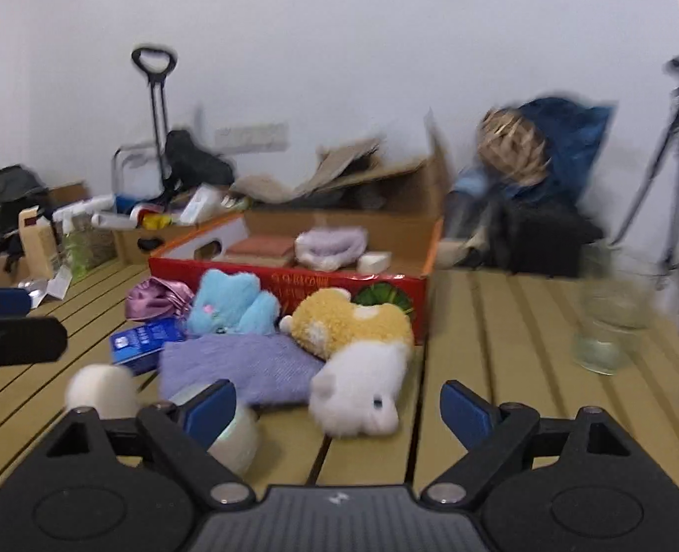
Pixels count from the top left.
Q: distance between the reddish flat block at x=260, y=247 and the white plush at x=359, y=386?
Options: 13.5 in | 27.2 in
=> 13.5 in
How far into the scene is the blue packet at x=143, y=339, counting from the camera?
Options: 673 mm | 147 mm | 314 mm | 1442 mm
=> 314 mm
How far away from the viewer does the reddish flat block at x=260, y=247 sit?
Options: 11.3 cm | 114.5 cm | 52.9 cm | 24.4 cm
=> 52.9 cm
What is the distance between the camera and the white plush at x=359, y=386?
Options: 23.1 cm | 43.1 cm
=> 23.1 cm
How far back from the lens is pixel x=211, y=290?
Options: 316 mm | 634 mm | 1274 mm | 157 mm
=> 316 mm
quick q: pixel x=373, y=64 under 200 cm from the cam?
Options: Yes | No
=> Yes
